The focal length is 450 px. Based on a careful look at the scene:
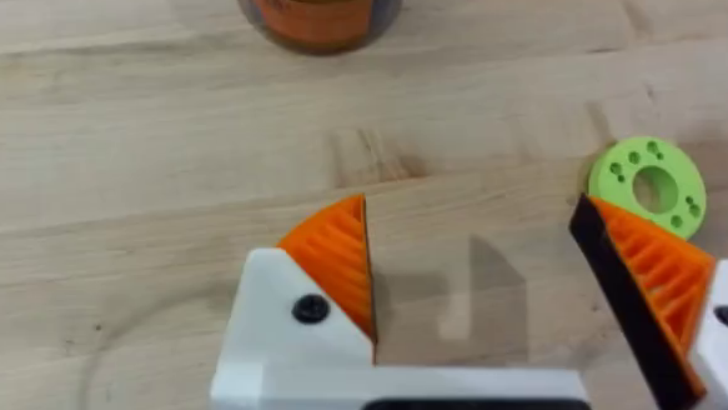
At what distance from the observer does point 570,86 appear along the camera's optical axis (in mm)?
286

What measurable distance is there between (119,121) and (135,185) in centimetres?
3.8

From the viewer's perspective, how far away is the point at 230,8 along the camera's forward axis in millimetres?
269

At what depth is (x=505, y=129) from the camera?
0.27m

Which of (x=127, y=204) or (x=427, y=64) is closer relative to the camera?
(x=127, y=204)

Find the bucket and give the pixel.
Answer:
(320,9)

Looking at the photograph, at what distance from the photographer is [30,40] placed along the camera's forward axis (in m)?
0.25

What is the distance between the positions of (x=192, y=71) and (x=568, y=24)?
0.776ft

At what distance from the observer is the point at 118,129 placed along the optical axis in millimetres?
247

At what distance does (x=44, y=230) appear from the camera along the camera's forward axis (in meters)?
0.23

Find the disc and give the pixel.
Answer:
[648,185]

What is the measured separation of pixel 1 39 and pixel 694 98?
414mm

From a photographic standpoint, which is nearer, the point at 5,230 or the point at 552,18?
the point at 5,230

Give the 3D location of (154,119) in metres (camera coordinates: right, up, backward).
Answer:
(-0.115, 0.047, -0.251)

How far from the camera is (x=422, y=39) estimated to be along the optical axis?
0.921ft

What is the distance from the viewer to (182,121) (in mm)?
252

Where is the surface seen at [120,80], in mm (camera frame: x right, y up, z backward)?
(-135, 69, -253)

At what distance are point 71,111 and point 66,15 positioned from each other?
0.188 ft
